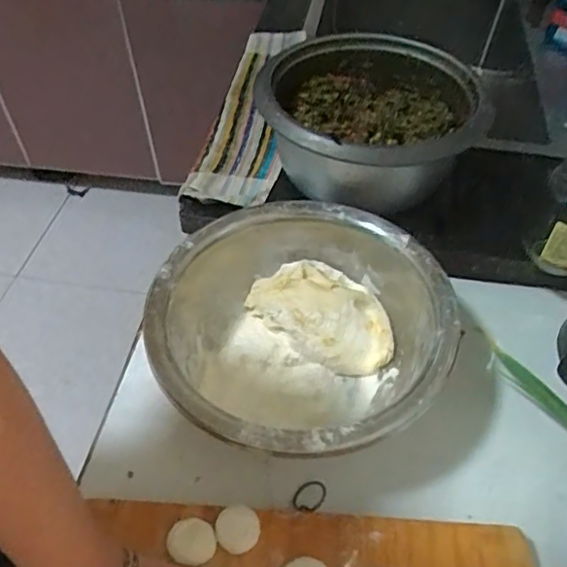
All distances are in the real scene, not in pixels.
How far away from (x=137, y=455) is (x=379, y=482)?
225mm

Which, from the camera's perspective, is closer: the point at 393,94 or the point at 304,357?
the point at 304,357

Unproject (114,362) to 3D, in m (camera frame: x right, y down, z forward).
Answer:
(-0.472, 0.220, 1.569)

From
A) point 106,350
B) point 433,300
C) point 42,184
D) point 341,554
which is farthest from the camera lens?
point 42,184

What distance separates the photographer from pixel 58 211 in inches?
70.38

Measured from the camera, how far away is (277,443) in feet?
1.380

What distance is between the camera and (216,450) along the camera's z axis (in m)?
0.522

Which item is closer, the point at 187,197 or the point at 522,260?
the point at 522,260

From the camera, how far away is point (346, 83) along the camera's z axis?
2.222 ft

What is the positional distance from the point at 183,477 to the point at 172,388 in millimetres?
107

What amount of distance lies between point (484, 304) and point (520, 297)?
1.57 inches

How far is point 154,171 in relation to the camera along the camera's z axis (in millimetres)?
1720

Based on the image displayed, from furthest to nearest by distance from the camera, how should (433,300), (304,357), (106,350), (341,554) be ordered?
(106,350) → (304,357) → (433,300) → (341,554)

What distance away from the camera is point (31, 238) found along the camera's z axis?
1649mm

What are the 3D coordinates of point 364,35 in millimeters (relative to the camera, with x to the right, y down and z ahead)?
(98, -301, 684)

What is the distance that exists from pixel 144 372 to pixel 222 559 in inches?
8.43

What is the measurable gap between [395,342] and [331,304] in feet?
0.246

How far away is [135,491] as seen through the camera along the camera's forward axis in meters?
0.510

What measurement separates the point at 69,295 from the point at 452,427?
4.392ft

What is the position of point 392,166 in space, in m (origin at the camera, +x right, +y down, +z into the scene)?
(0.105, -0.112, 0.541)

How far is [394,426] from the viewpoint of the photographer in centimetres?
42.7

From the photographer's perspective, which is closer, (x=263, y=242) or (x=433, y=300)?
(x=433, y=300)

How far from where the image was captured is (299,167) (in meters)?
0.632
